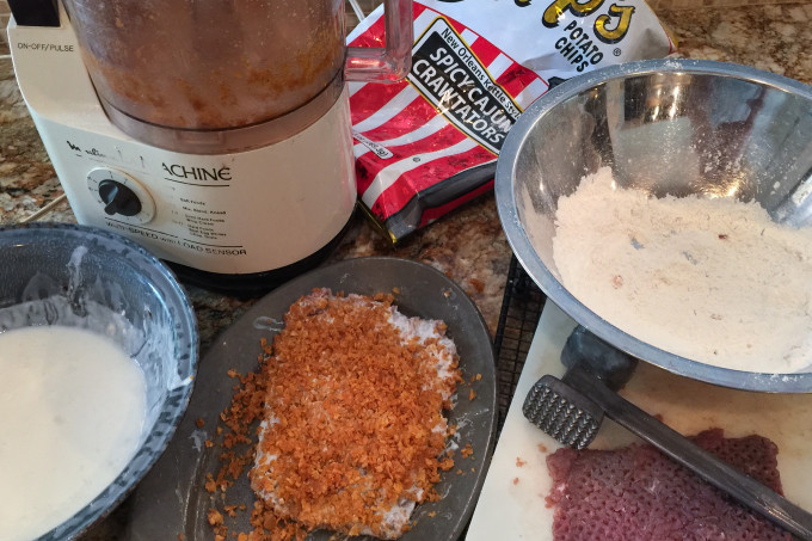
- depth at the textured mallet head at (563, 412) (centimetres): 71.0
